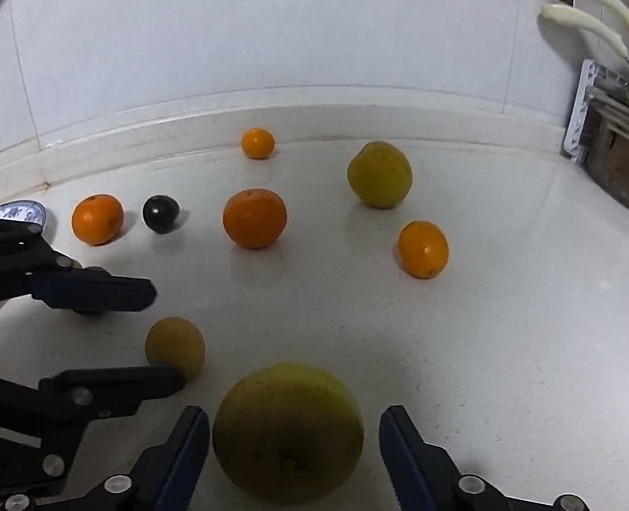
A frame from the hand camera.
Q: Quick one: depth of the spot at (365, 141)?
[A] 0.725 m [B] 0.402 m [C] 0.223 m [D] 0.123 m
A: B
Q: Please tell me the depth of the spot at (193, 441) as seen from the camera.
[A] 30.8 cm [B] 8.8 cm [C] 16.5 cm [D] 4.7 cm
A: B
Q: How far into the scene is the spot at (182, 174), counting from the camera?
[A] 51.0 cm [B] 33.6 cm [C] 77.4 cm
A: B
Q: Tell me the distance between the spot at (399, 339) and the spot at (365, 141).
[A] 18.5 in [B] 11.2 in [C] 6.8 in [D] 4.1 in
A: B
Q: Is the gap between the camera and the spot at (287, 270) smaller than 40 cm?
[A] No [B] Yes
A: B
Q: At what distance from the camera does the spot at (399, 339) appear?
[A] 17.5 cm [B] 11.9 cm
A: A
